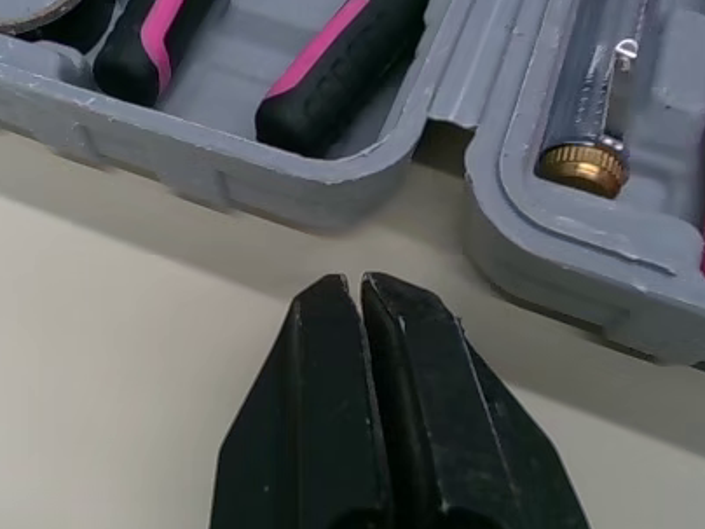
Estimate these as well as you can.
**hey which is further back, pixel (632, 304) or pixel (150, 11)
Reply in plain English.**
Pixel (150, 11) lies farther out.

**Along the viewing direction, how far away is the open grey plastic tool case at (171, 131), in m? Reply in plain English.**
Somewhere near 0.102 meters.

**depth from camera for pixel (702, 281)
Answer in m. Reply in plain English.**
I'd estimate 0.094 meters.

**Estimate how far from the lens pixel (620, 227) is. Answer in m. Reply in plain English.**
0.099 meters, roughly.

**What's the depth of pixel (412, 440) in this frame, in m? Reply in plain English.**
It's roughly 0.065 meters from the lens.

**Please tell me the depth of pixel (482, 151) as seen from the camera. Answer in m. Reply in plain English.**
Maybe 0.103 meters.

